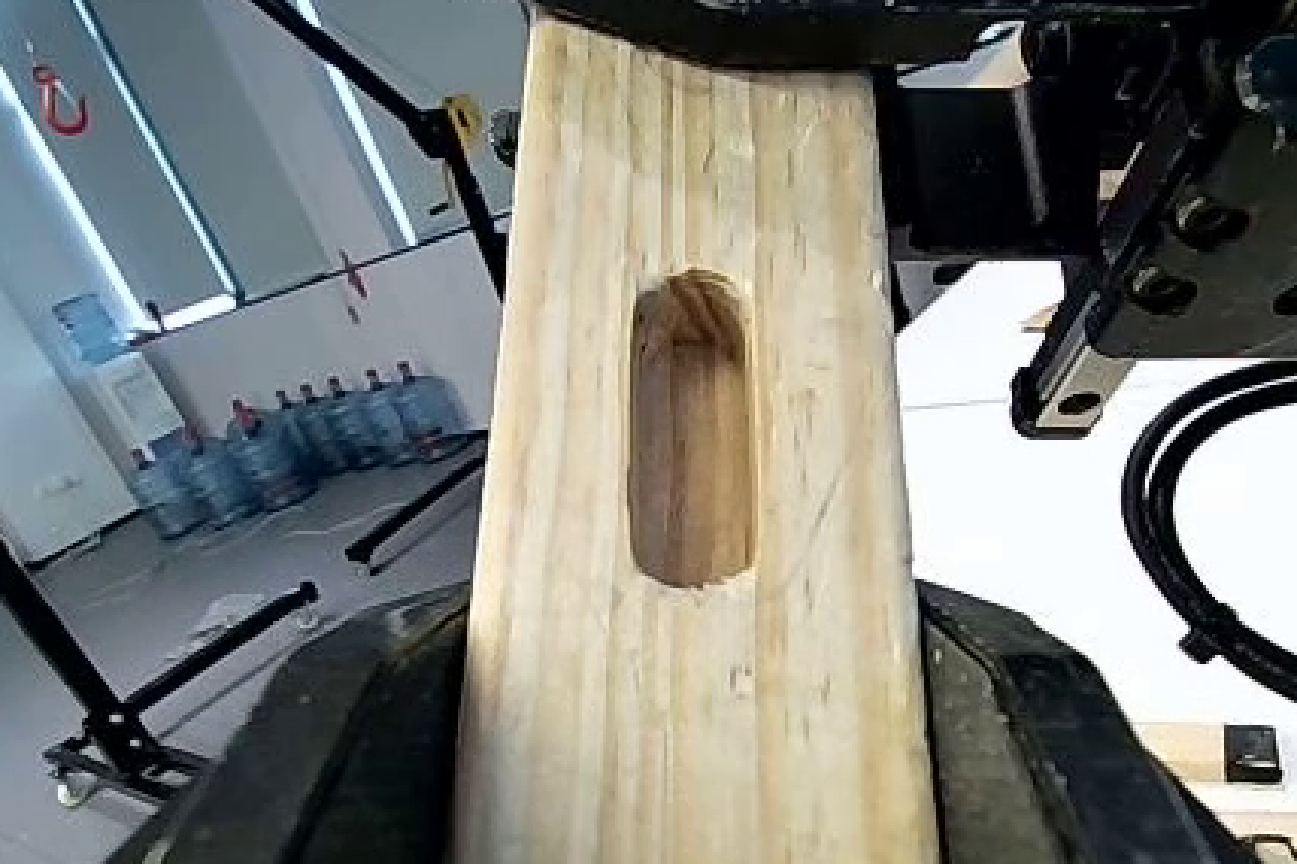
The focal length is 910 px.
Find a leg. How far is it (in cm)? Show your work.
Pixel: (713, 771)
Endpoints: (474, 604), (913, 604)
Span in pixels = 913 - 474 = 439 px
Real span ≈ 3.8 cm
Distance from the camera = focal length · real span / span in pixels = 910 · 3.8 / 439 = 7.9 cm
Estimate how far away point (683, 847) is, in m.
0.072
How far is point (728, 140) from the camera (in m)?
0.102
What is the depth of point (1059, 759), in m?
0.062
